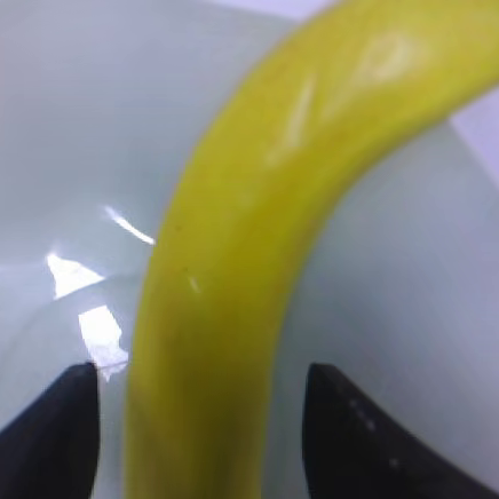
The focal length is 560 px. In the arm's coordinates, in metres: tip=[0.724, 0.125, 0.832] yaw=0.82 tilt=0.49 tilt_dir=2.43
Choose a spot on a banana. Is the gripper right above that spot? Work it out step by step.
Banana: pixel (202, 291)
Spot straight below the gripper: (200, 399)
Error right in the image ≈ 0.000 m
Error up in the image ≈ 0.029 m
Image right, in the arm's axes = (cos(yaw), sin(yaw)) = (cos(0.82), sin(0.82)) = (0.682, 0.731)
Image up, in the arm's axes = (-sin(yaw), cos(yaw)) = (-0.731, 0.682)
Move = error right * image right + error up * image up = 0.000 * (0.682, 0.731) + 0.029 * (-0.731, 0.682) = (-0.021, 0.020) m
Target = tip + move = (0.724, 0.125) + (-0.021, 0.020) = (0.703, 0.145) m
Length of the move = sqrt((-0.021)^2 + 0.020^2) = 0.029 m
Lined up (within 0.02 m)? 0.029 >= 0.02, so no
